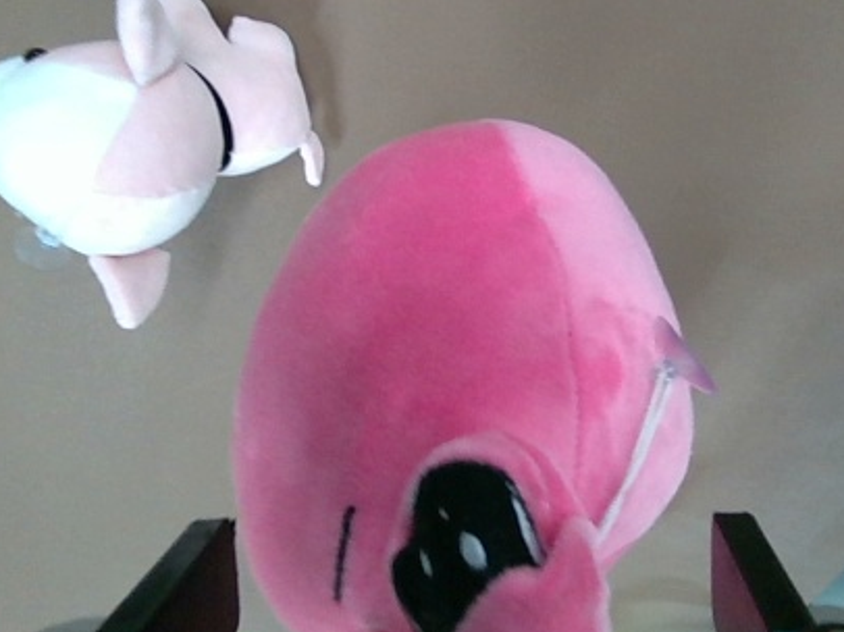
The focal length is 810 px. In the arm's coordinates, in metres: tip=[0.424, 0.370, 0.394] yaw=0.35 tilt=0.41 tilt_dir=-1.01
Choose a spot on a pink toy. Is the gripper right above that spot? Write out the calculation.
Pink toy: pixel (464, 416)
Where the gripper would land: (472, 511)
Error right in the picture ~ 0.000 m
Error up in the picture ~ 0.000 m
Picture right, in the arm's axes = (cos(yaw), sin(yaw)) = (cos(0.35), sin(0.35)) = (0.939, 0.343)
Picture up, in the arm's axes = (-sin(yaw), cos(yaw)) = (-0.343, 0.939)
Move = error right * picture right + error up * picture up = 0.000 * (0.939, 0.343) + 0.000 * (-0.343, 0.939) = (0.000, 0.000) m
New position = tip + move = (0.424, 0.370) + (0.000, 0.000) = (0.424, 0.370) m
Distance to move = sqrt(0.000**2 + 0.000**2) = 0.000 m
Lined up (within 0.02 m)? 0.000 < 0.02, so yes
